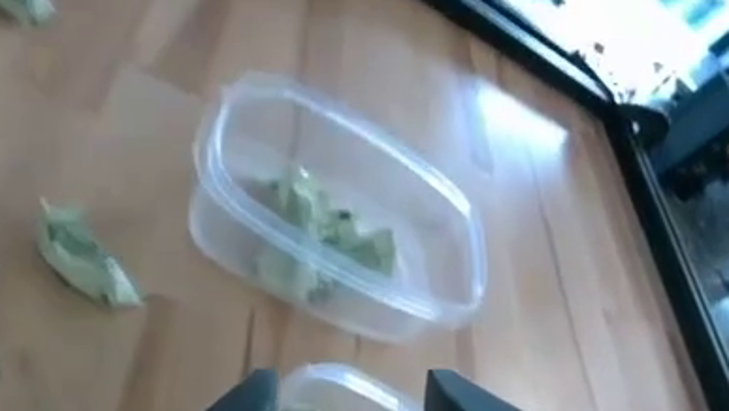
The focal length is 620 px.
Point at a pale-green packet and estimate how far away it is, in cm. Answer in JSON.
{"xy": [74, 253], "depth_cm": 22.9}
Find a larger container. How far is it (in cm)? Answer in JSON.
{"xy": [279, 131], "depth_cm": 31.9}
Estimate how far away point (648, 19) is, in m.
3.94
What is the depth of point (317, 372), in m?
0.20
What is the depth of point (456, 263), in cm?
32.2
